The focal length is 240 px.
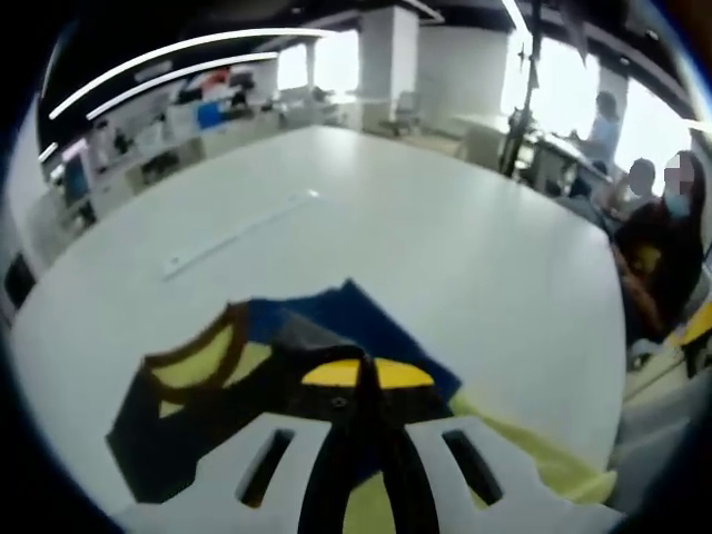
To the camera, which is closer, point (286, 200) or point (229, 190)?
point (286, 200)

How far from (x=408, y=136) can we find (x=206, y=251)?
12.150 ft

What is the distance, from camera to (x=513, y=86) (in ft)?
8.535

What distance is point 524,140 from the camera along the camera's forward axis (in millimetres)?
566

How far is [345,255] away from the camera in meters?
0.290

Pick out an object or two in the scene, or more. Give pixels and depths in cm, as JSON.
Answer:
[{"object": "brown-edged neckline", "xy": [200, 356], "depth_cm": 17.2}]

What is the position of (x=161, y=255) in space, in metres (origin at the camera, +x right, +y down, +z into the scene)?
(-0.333, -0.008, 0.280)

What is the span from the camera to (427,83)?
140.50 inches

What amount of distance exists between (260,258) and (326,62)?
17.805ft

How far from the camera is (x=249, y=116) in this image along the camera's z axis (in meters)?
1.731

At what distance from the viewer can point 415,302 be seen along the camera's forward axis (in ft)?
0.784

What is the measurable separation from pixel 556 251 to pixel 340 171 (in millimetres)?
464

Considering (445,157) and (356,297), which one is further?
(445,157)

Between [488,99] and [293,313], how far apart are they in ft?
15.216

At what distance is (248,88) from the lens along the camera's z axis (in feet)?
8.678

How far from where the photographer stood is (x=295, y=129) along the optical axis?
6.469 feet

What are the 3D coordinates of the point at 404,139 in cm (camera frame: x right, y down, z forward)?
(58.3, -182.0, 322.4)

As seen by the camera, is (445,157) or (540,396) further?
(445,157)
